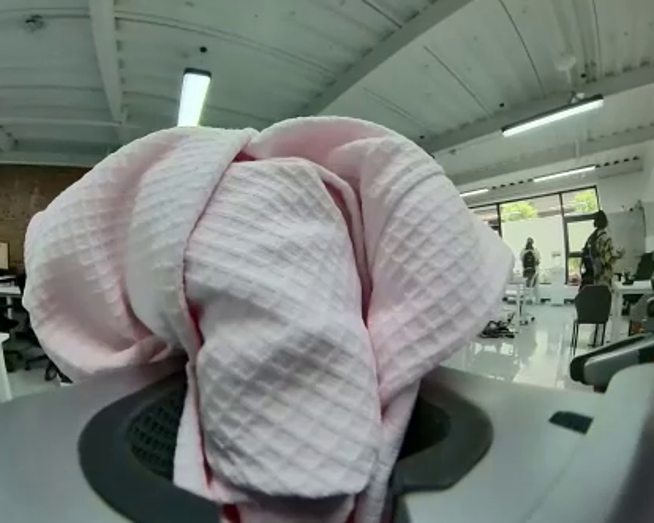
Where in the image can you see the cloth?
(277,312)

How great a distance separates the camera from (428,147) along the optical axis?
11.824ft

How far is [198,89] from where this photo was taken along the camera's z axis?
4.883 feet

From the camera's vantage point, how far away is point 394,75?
80.84 inches

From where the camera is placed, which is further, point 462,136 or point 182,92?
point 462,136

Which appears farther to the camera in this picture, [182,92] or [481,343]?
[481,343]

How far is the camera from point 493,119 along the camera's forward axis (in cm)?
273.8

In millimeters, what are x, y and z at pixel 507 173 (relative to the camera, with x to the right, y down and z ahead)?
(3915, -1763, 4379)

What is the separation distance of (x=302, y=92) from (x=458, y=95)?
1.901 m

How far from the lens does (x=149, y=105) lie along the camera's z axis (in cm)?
197.8

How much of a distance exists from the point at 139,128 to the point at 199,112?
1.430 m

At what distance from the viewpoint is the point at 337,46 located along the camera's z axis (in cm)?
164.0

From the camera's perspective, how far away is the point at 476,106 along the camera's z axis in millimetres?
2556

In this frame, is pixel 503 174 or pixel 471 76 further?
pixel 503 174

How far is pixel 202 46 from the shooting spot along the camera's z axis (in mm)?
1397

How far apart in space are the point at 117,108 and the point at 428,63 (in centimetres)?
337.8

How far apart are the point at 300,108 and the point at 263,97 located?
0.503 meters

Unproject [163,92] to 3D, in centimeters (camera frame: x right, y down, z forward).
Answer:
(-174.1, -184.3, 183.8)
